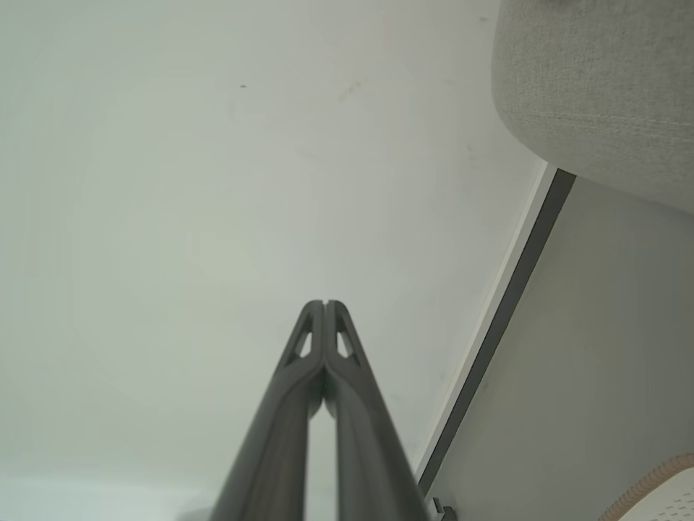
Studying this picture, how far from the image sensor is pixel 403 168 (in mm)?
627

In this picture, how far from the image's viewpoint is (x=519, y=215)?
690 millimetres

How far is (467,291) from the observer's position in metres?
0.75

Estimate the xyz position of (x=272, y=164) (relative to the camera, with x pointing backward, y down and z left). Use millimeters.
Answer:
(-598, -160, 127)

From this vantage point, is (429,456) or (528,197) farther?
(429,456)

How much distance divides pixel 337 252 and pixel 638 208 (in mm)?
478

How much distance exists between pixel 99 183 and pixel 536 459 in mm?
929

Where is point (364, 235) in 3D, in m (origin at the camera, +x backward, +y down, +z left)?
(-0.669, -0.047, -0.031)

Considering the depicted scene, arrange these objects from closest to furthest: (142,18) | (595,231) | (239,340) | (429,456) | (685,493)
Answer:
(685,493) → (142,18) → (595,231) → (239,340) → (429,456)

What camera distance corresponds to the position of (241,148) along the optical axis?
581 millimetres

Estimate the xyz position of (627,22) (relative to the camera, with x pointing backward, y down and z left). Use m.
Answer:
(-0.195, -0.128, -0.150)

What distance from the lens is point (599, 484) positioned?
511 mm

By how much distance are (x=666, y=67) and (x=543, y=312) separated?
0.60 metres

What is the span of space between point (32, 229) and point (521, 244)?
0.91 m

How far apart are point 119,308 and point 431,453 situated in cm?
85.8

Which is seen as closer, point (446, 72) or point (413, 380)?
point (446, 72)

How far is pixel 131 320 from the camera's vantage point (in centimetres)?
68.7

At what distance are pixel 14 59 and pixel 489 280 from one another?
891 millimetres

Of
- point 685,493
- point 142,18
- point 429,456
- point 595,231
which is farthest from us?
point 429,456

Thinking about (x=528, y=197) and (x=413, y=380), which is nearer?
(x=528, y=197)

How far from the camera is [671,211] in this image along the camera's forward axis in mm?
488

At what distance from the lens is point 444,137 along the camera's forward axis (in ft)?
2.01

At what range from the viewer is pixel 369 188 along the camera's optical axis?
0.63 meters
